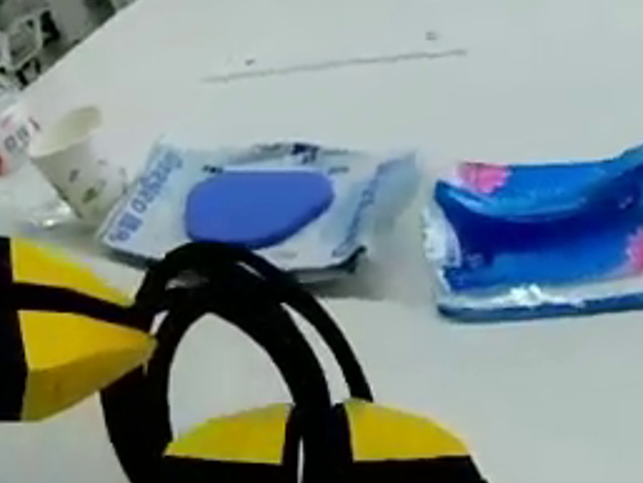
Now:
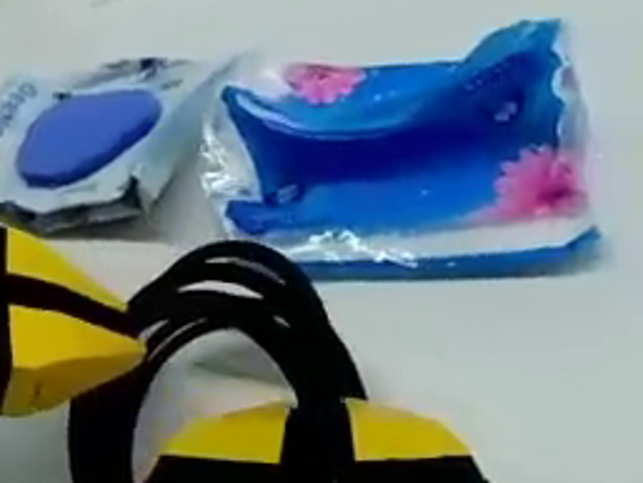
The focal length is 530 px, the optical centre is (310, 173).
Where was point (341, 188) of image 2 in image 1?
[521, 255]
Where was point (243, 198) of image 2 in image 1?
[451, 265]
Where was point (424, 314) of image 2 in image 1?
[590, 336]
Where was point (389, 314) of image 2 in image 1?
[568, 338]
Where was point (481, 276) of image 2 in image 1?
[622, 310]
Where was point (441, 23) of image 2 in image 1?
[554, 130]
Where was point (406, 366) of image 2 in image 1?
[586, 369]
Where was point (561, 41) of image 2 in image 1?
out of view
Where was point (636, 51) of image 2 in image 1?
out of view
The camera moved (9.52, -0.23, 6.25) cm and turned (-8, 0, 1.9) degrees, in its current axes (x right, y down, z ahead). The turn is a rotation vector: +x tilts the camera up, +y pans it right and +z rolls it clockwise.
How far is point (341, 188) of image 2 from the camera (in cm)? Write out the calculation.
In image 1: (521, 255)
Lens distortion: too large to triangulate
Depth by eye ~ 19.1 cm
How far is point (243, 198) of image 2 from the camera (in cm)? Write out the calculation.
In image 1: (451, 265)
Lens distortion: small
With the camera's turn undone = (451, 265) rotated by (8, 0, -1.9) degrees = (451, 185)
Disparity in x = 451 - 243 = 208 px
Pixels from centre = 451 - 310 = 141 px
Depth = (focal length * move right - pixels from centre * move ahead) / disparity = (530 * 9.52 - 141 * 6.25) / 208 = (5045.6 - 881.25) / 208 = 4164.35 / 208 = 20.0 cm
